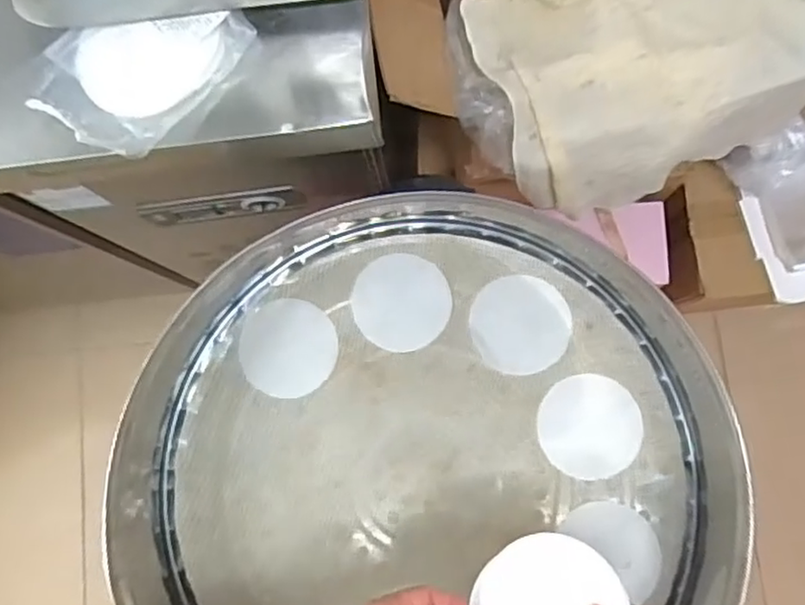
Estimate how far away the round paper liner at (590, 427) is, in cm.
62.3
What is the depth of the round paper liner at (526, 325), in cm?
63.1
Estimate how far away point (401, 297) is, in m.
0.646
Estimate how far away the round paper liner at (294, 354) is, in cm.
64.4
